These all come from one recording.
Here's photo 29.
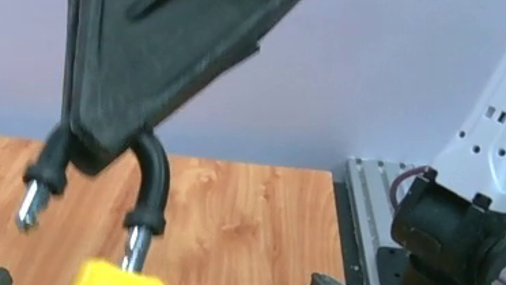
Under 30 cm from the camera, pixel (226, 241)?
no
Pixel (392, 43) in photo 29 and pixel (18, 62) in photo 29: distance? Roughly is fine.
Straight line: 50 cm.
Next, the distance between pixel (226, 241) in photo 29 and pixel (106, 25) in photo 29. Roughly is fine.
I get 53 cm.
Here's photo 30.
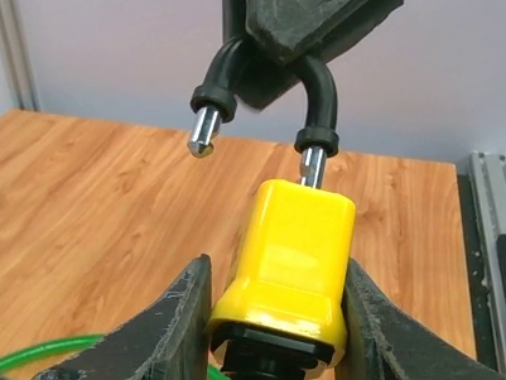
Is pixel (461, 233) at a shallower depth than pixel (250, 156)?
yes
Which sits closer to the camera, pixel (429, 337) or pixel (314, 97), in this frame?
That's pixel (429, 337).
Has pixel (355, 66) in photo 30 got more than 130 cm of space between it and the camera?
no
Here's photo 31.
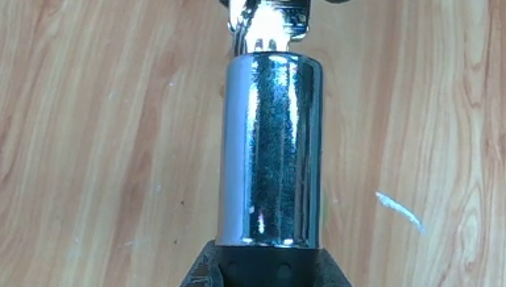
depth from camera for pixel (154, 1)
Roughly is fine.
The camera is 39 cm from pixel (154, 1).
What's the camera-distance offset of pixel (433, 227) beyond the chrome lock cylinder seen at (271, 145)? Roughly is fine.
Close to 18 cm.
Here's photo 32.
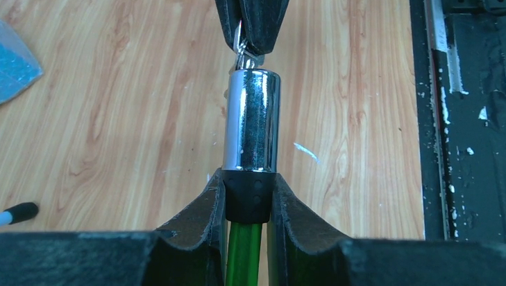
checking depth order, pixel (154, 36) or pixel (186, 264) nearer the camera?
Pixel (186, 264) is the nearer one.
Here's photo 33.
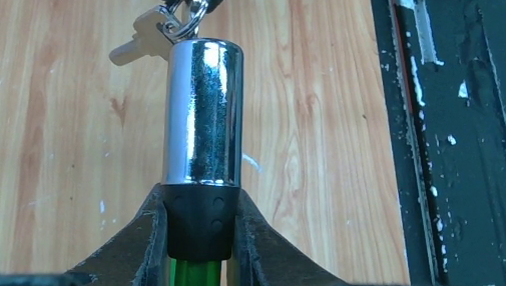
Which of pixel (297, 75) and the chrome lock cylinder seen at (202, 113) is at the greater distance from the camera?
That's pixel (297, 75).
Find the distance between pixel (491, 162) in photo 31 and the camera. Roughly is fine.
That's 30 cm.
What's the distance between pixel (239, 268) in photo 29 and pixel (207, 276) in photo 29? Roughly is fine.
approx 4 cm
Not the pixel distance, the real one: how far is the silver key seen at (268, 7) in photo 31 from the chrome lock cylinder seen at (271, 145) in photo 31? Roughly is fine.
I'd say 3 cm.
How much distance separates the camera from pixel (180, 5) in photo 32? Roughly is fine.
Looks like 40 cm.
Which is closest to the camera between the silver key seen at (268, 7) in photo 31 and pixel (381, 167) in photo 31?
Pretty sure it's the silver key seen at (268, 7) in photo 31.
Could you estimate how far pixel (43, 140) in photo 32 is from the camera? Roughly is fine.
Somewhere near 36 cm.
